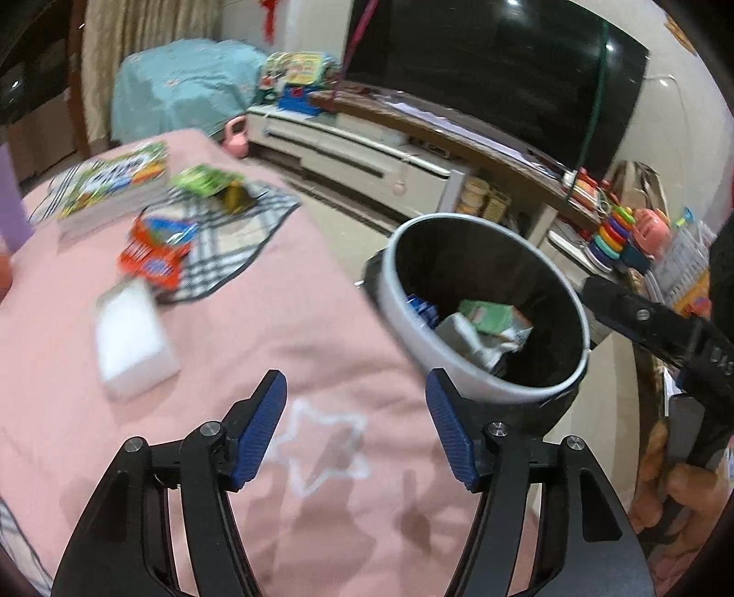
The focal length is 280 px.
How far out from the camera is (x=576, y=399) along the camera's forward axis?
56.9cm

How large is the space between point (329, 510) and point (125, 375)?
133 mm

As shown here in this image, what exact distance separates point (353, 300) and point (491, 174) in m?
1.02

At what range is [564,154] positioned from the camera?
702mm

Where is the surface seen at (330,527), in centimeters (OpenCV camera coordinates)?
(-1.2, 11.5, 11.1)

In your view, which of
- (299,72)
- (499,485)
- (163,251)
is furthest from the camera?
(299,72)

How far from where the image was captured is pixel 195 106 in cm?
100.9

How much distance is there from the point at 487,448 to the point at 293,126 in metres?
1.41

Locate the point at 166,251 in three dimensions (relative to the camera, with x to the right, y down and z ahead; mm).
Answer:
(-152, -40, 191)

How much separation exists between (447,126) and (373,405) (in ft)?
3.36

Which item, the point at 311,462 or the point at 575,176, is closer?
the point at 311,462

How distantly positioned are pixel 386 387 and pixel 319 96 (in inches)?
48.90

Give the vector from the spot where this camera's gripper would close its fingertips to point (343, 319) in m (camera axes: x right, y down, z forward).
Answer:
(-0.006, -0.023, 0.062)

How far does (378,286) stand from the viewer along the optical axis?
0.727 feet

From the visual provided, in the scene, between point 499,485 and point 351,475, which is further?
point 351,475

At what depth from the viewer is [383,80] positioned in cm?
94.4

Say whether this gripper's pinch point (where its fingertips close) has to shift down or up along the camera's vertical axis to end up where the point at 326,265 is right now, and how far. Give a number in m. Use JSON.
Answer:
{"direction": "up", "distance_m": 0.064}

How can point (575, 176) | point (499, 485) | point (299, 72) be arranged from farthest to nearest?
point (299, 72) > point (575, 176) > point (499, 485)

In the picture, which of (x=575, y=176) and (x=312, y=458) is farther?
(x=575, y=176)

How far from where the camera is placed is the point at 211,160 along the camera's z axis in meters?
0.35

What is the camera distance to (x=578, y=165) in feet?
2.02

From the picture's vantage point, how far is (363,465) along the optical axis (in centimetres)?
13.6

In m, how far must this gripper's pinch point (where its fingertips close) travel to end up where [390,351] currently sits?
0.05

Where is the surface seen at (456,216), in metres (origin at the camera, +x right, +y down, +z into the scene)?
(0.106, -0.088, 0.270)

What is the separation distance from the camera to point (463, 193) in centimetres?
92.7

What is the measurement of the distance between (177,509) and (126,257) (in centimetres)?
17.8

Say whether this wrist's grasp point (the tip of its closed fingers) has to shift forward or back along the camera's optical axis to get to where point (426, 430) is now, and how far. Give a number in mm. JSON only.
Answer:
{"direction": "forward", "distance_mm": 21}
